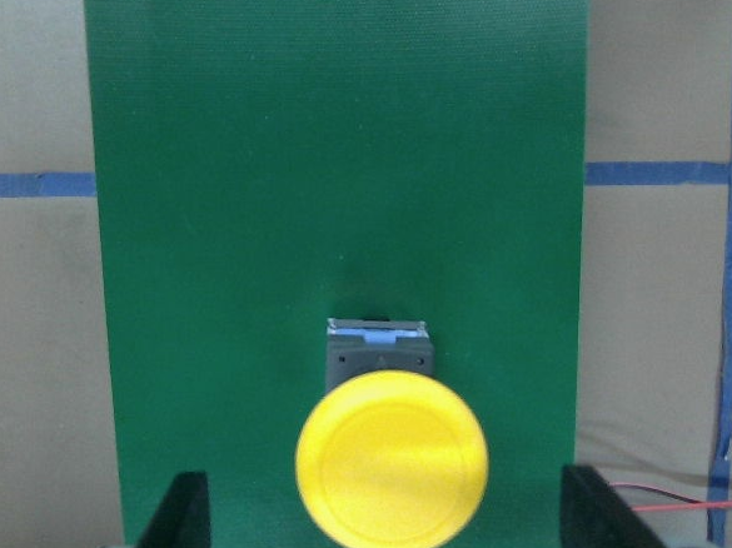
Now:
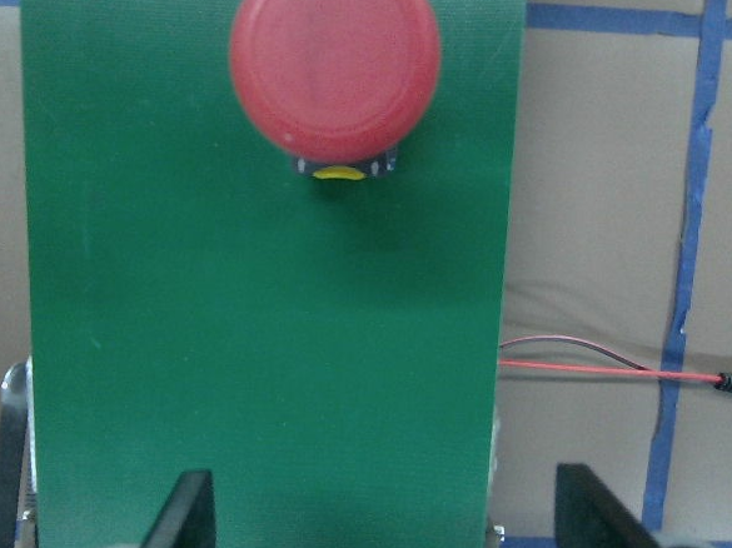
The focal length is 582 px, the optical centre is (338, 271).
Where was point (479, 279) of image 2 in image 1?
[553, 481]
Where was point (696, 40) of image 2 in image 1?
[725, 186]
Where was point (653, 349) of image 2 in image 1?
[700, 477]
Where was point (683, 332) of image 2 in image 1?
[727, 458]
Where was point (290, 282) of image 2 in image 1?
hidden
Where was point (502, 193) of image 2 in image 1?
[571, 401]
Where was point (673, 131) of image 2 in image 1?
[708, 274]
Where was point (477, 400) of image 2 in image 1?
out of view
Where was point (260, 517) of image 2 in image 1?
out of view
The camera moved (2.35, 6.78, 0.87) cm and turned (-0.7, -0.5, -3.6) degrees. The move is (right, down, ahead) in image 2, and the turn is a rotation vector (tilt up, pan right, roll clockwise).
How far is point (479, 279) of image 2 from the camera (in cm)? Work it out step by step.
Match in image 1: (553, 481)
Lens distortion: small
With the camera's turn undone = (553, 481) rotated by (0.7, 0.5, 3.6) degrees = (544, 487)
Disparity in y = 487 - 279 = 208 px
Pixels from centre = 487 - 271 = 216 px
Depth = (focal length * move down - pixels from centre * move ahead) / disparity = (582 * 6.78 - 216 * 0.87) / 208 = (3945.96 - 187.92) / 208 = 3758.04 / 208 = 18.1 cm
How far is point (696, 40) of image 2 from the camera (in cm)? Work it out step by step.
Match in image 1: (725, 186)
Lens distortion: small
With the camera's turn undone = (725, 186) rotated by (0.7, 0.5, 3.6) degrees = (738, 203)
Disparity in y = 203 - 40 = 163 px
Pixels from centre = 203 - 271 = -68 px
Depth = (focal length * move down - pixels from centre * move ahead) / disparity = (582 * 6.78 - (-68) * 0.87) / 163 = (3945.96 - (-59.16)) / 163 = 4005.12 / 163 = 24.6 cm
